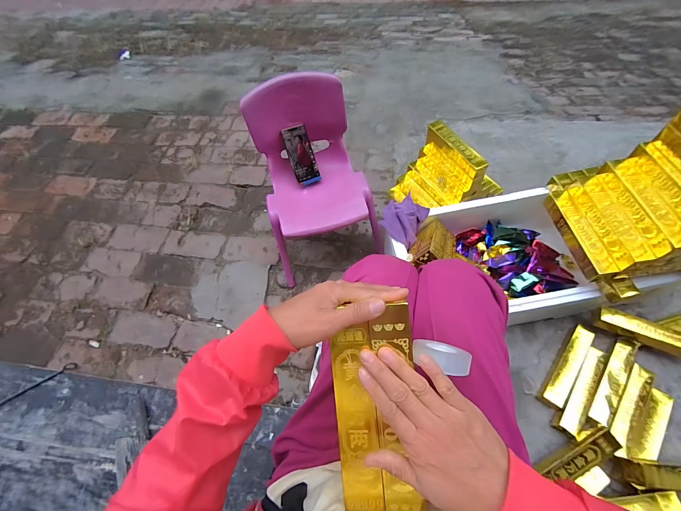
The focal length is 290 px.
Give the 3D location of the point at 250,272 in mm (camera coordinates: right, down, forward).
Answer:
(-315, 60, 1018)

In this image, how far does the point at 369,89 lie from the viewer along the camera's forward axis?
1.43m

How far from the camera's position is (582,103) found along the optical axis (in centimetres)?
123.2

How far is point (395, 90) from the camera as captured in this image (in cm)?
142.0

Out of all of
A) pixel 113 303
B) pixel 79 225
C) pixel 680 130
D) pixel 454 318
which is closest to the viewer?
pixel 454 318

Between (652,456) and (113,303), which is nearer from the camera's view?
(652,456)

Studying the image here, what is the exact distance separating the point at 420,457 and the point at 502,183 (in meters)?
1.02

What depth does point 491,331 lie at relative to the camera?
0.41 meters

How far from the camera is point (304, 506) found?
346 mm

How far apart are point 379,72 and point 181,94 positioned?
1.04 meters

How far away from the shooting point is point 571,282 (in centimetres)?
76.3

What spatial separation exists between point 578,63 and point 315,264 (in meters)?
1.66

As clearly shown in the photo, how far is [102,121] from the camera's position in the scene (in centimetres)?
143.7

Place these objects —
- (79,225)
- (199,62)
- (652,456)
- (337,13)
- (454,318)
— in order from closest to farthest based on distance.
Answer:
(454,318) < (652,456) < (79,225) < (199,62) < (337,13)

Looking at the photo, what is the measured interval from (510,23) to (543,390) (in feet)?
7.47

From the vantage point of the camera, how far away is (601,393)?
26.76 inches

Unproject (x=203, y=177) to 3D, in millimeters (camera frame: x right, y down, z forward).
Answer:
(-578, -330, 1228)

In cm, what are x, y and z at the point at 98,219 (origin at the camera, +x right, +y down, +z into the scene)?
(-98.3, -14.7, 117.9)

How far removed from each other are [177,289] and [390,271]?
86.5cm

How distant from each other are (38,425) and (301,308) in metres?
1.08

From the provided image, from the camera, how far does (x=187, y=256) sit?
1.08 metres

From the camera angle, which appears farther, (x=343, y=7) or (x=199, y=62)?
(x=343, y=7)

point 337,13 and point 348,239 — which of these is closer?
point 348,239
